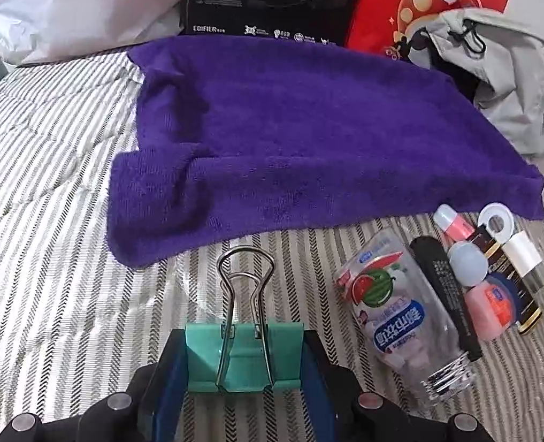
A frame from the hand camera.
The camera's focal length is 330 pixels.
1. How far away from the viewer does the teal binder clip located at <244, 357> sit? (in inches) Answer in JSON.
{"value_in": 4.1}
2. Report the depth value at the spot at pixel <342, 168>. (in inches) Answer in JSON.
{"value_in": 6.6}
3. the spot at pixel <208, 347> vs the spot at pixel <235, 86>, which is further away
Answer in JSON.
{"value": "spot at pixel <235, 86>"}
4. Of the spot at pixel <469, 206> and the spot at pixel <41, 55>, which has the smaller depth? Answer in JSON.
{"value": "spot at pixel <469, 206>"}
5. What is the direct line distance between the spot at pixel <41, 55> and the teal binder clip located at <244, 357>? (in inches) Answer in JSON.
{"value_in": 15.5}
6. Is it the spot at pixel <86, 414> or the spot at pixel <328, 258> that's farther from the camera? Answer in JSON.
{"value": "spot at pixel <328, 258>"}
